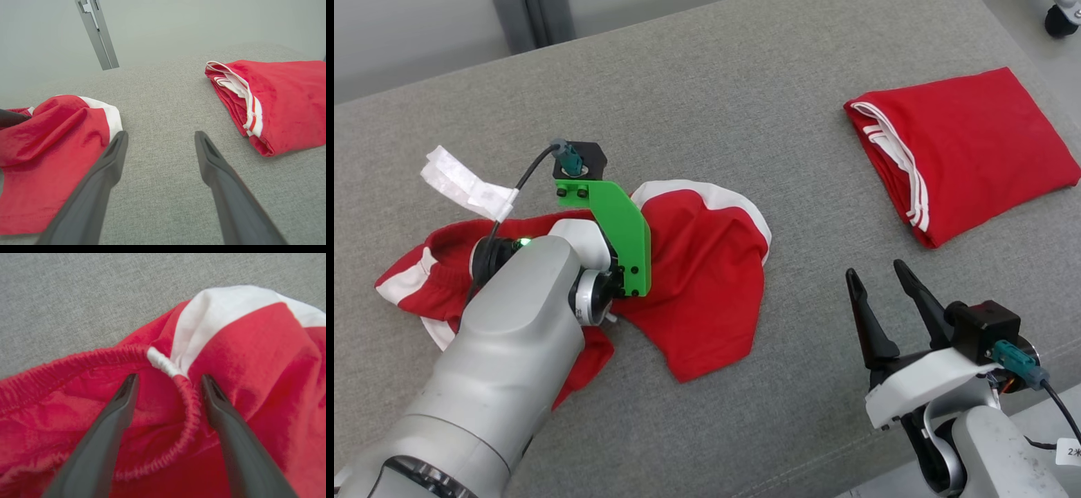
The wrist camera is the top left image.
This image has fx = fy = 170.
Operator: Which object, the cushion at [158, 88] or the spot at [219, 44], has more distance to the camera?
Robot: spot at [219, 44]
Operator: Check whether the distance from the camera to the garment at [50, 135] exceeds 9 centimetres. Yes or no?
Robot: Yes.
Operator: From where this photo was taken, how far away is the spot at [97, 8] (centimetres)? Just the number.
Robot: 56.7
Operator: What is the true 3D distance from the garment at [50, 135] to the cushion at [158, 88] (centimetres)? Just the number.
Robot: 18.0
